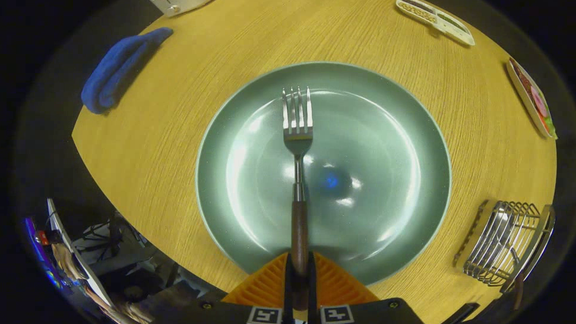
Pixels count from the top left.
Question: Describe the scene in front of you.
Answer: You are looking down at a wooden table, with a fork held between your orange gripper fingers above a green plate. A folded blue cloth lies near one edge of the table, and a metal wire rack stands on the other side. A few other items sit around the edges, and the area beyond the table is dark and cluttered.

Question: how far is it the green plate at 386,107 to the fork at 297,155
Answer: ~9.4 centimeters

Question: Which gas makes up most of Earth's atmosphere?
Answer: Nitrogen

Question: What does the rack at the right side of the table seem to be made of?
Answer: Metal wire

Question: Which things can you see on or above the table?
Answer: I can see a fork, a green plate, a blue cloth, a wire rack and a few small items near the table's edges.

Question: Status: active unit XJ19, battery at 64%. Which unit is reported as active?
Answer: The active unit is XJ19.

